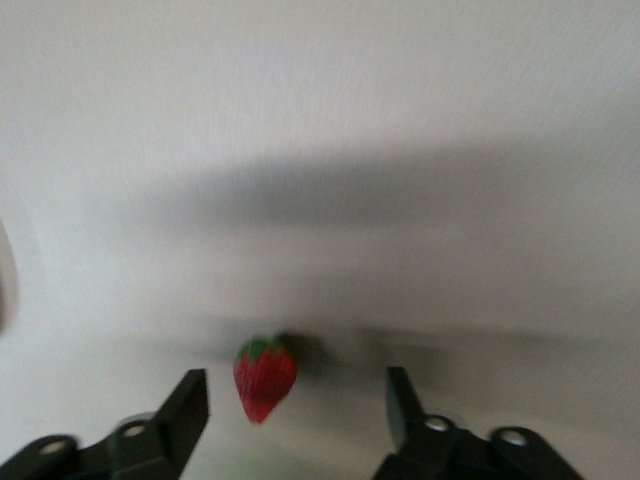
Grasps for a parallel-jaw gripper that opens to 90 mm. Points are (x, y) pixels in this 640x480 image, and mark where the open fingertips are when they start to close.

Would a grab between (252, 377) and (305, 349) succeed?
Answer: Yes

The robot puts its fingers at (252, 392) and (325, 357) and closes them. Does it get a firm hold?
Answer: Yes

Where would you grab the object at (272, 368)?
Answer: [[246, 322], [305, 407]]

